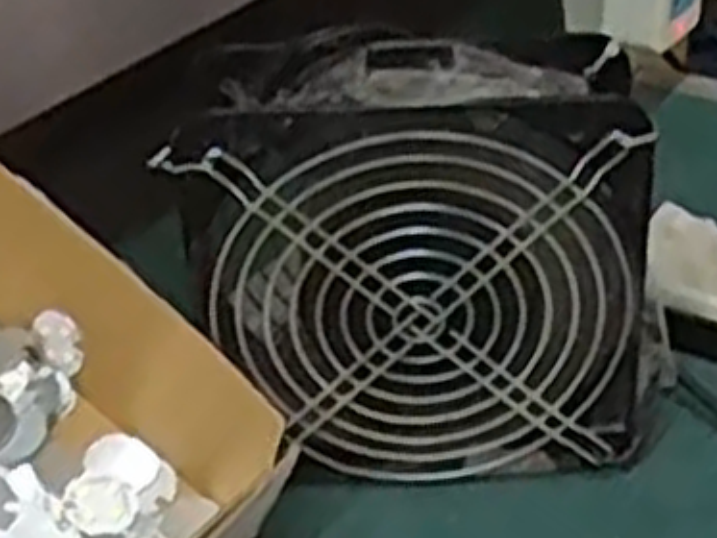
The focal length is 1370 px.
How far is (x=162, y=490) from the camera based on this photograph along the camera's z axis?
1.569ft

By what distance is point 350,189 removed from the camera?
43.1 cm

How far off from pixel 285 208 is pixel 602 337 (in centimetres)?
11.6

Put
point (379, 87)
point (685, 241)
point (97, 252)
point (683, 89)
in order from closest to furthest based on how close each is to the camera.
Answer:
point (379, 87)
point (97, 252)
point (685, 241)
point (683, 89)

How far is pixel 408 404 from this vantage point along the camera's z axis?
18.62 inches

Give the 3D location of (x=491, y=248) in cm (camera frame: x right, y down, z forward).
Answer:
(4.3, -0.6, 43.9)

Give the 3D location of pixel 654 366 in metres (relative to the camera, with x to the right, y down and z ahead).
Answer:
(0.103, 0.034, 0.473)

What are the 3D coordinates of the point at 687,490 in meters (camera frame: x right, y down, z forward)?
(0.117, 0.079, 0.486)

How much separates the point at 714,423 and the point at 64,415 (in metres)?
0.236

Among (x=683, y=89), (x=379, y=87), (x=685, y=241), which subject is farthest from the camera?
(x=683, y=89)

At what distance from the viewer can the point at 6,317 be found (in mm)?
513

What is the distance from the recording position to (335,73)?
44.1cm

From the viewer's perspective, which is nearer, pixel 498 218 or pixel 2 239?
pixel 498 218

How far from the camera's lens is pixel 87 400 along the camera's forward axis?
0.500 metres

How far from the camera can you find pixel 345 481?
0.489 m

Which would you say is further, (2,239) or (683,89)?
(683,89)

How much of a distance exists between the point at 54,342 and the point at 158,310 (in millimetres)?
52

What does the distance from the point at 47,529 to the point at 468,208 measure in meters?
0.171

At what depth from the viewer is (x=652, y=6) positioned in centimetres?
68.0

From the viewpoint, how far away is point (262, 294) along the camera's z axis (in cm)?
45.4

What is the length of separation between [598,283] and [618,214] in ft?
0.082

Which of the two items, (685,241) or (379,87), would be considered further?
(685,241)

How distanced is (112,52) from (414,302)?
0.334 metres
